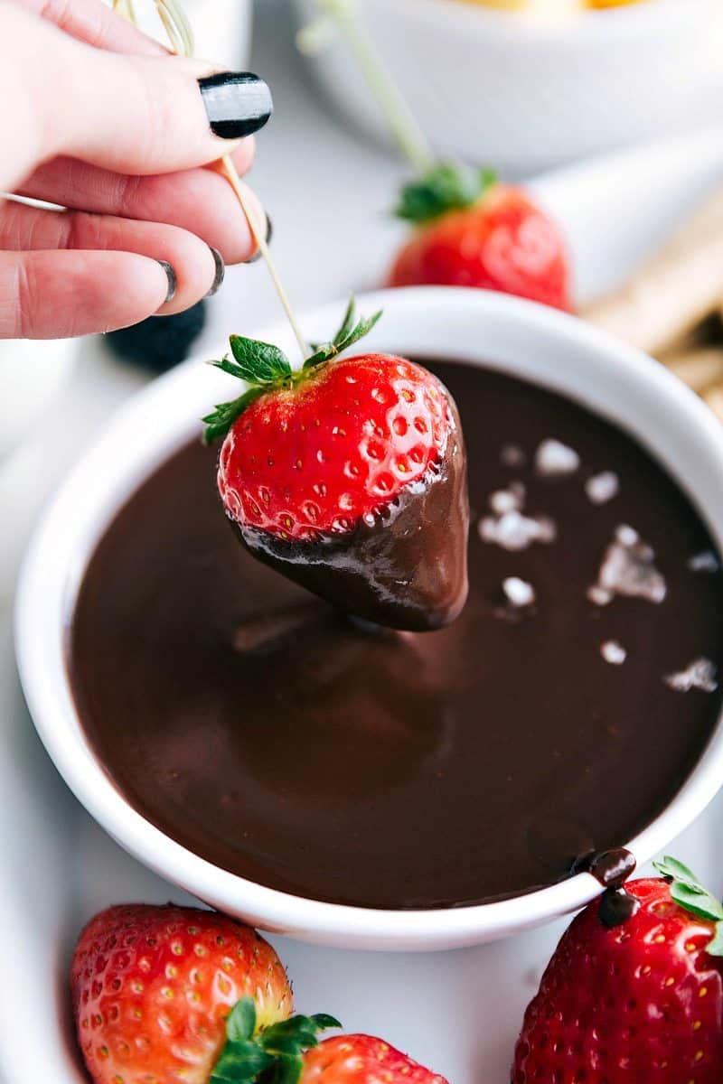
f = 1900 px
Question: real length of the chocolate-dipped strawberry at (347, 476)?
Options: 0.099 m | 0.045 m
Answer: 0.045 m

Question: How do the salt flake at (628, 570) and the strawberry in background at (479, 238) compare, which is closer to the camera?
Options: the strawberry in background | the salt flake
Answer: the salt flake

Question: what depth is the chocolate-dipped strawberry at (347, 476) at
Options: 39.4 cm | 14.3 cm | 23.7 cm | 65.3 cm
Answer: 23.7 cm

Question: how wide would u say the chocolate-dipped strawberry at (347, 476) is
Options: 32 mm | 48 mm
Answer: 32 mm

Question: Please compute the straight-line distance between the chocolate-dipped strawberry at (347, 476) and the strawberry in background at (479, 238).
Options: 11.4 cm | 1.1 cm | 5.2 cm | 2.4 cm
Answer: 11.4 cm

